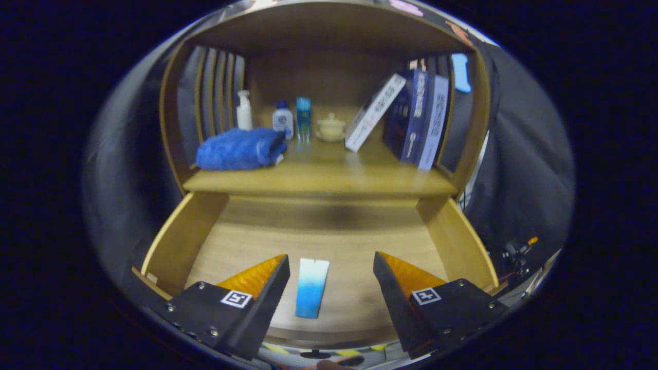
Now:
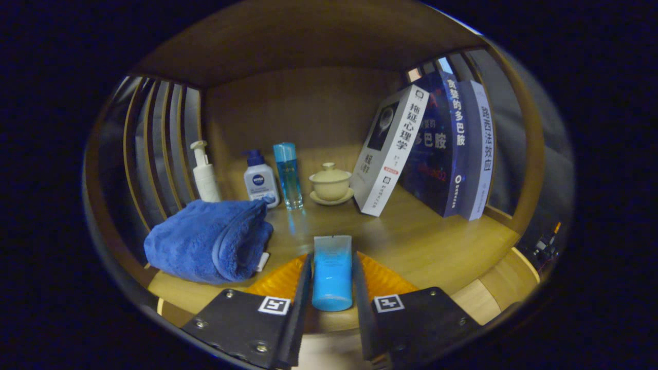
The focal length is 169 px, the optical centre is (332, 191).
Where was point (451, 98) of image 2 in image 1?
[417, 85]
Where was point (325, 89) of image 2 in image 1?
[341, 66]
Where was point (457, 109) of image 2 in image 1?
[420, 93]
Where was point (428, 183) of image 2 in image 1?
[396, 138]
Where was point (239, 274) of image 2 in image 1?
[269, 157]
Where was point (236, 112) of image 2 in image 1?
[272, 74]
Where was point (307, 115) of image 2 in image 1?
[324, 82]
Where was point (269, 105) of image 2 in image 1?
[298, 72]
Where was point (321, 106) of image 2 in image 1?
[335, 77]
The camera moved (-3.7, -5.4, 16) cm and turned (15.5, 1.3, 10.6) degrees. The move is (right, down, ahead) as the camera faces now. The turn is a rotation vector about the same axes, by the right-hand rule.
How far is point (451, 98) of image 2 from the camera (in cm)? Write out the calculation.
Match in image 1: (417, 85)
Lens distortion: too large to triangulate
Estimated depth ≈ 15.4 cm
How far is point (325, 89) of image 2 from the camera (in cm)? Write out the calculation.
Match in image 1: (341, 66)
Lens distortion: too large to triangulate
Estimated depth ≈ 31.2 cm
